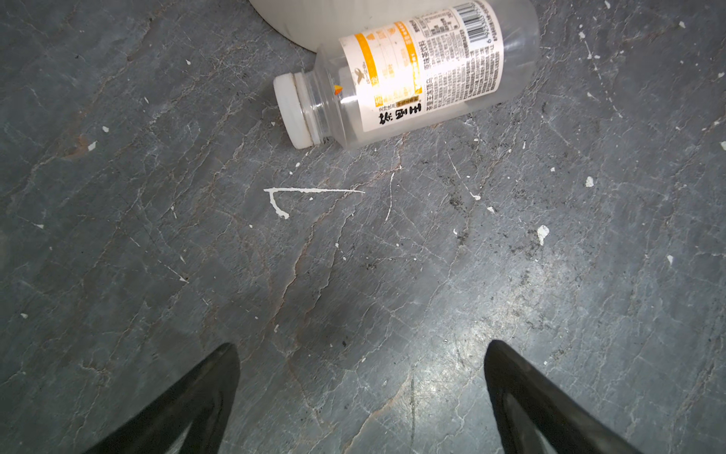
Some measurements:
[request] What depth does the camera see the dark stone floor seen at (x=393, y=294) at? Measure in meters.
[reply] 0.169
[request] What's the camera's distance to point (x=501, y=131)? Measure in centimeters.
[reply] 18.8
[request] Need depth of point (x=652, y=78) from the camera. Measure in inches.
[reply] 7.8
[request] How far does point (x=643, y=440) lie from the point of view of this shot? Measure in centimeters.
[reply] 16.0
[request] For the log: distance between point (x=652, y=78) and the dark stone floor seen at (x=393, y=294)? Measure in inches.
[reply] 10.1
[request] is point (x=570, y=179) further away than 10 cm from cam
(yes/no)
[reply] Yes
